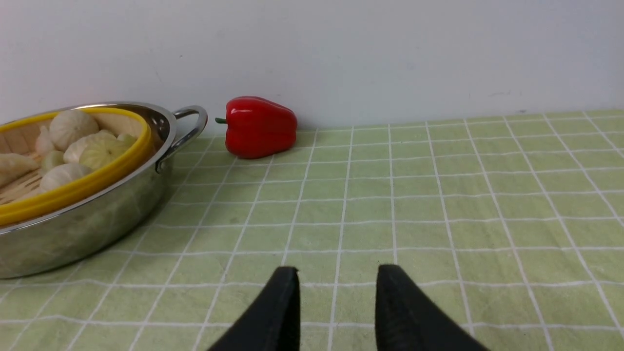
what depth is the spot at (232, 282) at
(in mm) Answer: About 367 mm
Identify the one closer to the camera: the spot at (203, 336) or the spot at (212, 239). Answer: The spot at (203, 336)
What's the camera's distance to the spot at (204, 308), in mm? Answer: About 345 mm
What's the distance from my viewpoint to the spot at (432, 21), in mm? Answer: About 509 mm
is the spot at (157, 174) nearer to camera compared to the spot at (17, 249)
Return a boolean. Answer: False
